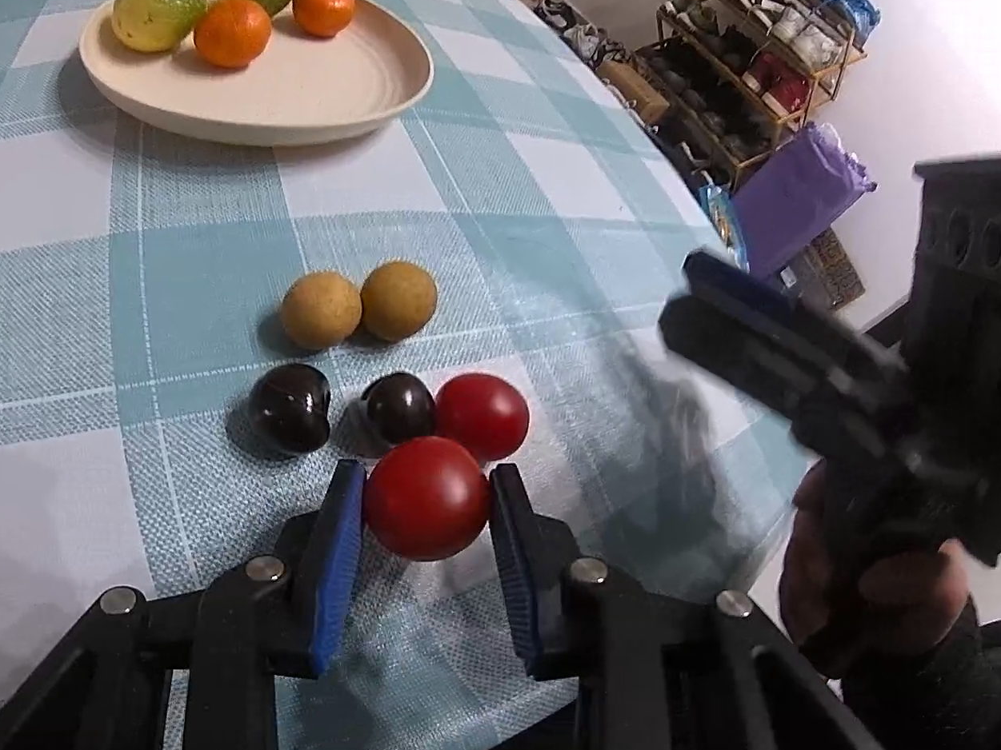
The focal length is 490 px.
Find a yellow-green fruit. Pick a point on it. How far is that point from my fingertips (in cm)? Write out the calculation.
Where the fingertips would meet: at (427, 475), depth ≈ 13.1 cm
Yellow-green fruit: at (398, 296), depth ≈ 16.2 cm
Forward = object depth - fingertip depth = 16.2 - 13.1 = 3.1 cm
Right of the fingertips ≈ -1.0 cm
Down from the fingertips ≈ -5.2 cm
Straight-line distance = sqrt(forward^2 + right^2 + down^2) = sqrt(3.1^2 + (-1.0)^2 + (-5.2)^2) = 6.1 cm
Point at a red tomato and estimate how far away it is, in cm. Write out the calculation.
Position in the image: (429, 491)
Edges: (376, 536), (477, 463)
Apparent span = sqrt((477 - 376)^2 + (536 - 463)^2) = 125 px
Real span ≈ 3.0 cm
Depth = focal length * real span / apparent span = 490 * 3.0 / 125 = 11.8 cm
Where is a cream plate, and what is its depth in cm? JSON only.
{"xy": [309, 90], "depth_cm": 23.3}
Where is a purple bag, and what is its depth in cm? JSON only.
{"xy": [810, 181], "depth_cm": 104.3}
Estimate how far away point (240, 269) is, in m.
0.17
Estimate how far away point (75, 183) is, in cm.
15.6
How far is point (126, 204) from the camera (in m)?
0.16
